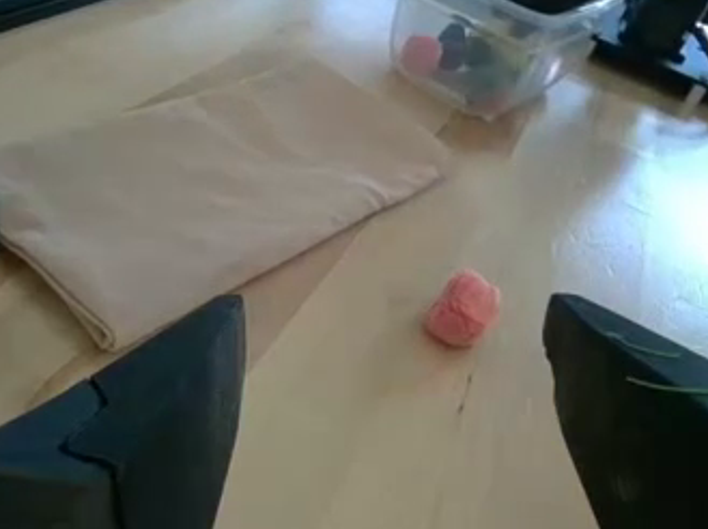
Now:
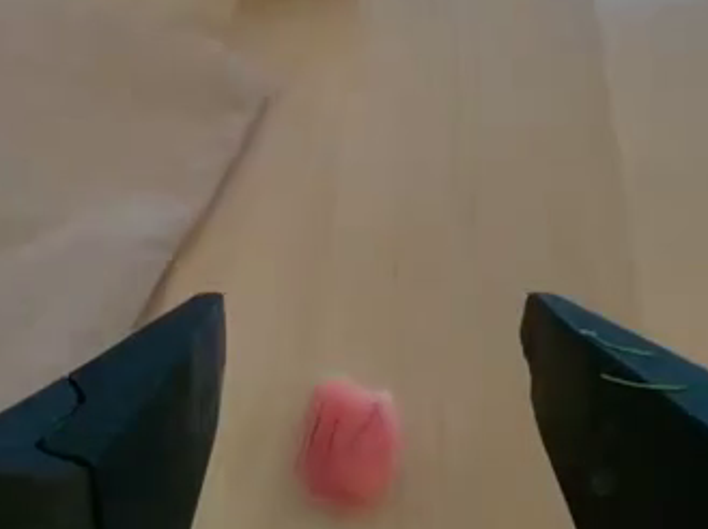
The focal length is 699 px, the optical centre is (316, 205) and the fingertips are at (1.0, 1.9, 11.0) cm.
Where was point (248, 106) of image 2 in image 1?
[438, 167]
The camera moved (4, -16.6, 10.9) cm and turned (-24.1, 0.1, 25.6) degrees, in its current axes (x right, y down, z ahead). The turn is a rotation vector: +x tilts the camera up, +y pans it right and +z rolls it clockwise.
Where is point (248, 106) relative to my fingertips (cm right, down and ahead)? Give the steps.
In image 1: (438, 167)
Lens distortion: small
Corrected for the turn = (438, 167) rotated by (24.1, -0.1, -25.6) degrees = (350, -203)
Parallax in y = -203 - 106 = -309 px
Pixels from centre = -203 - 205 = -408 px
Depth = (focal length * move down - pixels from centre * move ahead) / parallax = (699 * (-16.6) - (-408) * 10.9) / (-309) = (-11603.4 - (-4447.2)) / (-309) = -7156.2 / (-309) = 23.2 cm
Right of the camera = (x - centre x) * depth / focal length = (248 - 316) * 23.2 / 699 = -2.3 cm
Down from the camera = (y - centre y) * depth / focal length = (106 - 205) * 23.2 / 699 = -3.3 cm
From the fingertips = (right, down, depth) - fingertips = (-2.3, -3.3, 23.2) - (1.0, 1.9, 11.0) = (-3.3, -5.2, 12.2) cm
Would the fingertips close on that exact spot? no
